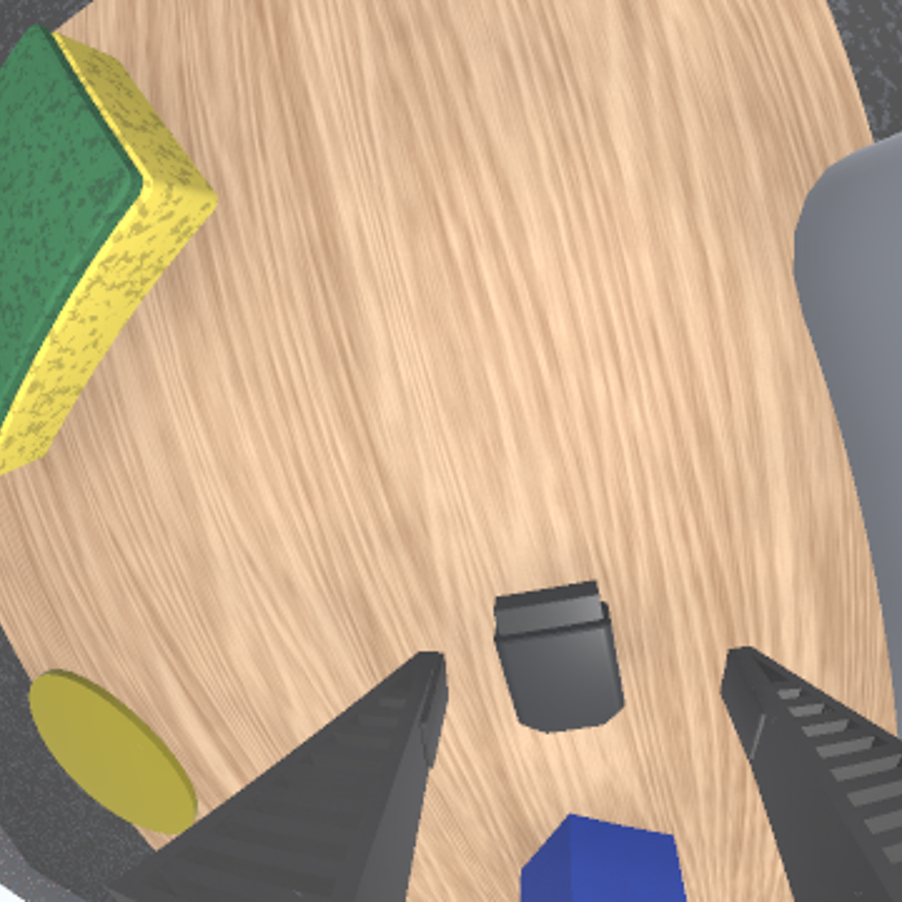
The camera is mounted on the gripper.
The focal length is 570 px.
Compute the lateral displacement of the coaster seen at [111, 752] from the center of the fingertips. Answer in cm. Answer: Roughly 18.1cm to the left for the coaster seen at [111, 752].
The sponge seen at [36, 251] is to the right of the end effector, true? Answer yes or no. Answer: no
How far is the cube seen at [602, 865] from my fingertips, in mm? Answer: It's 71mm.
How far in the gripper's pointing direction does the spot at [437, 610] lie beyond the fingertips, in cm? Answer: 1.0cm more.
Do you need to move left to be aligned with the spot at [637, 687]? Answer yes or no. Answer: no
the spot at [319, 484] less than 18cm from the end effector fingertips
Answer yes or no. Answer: yes
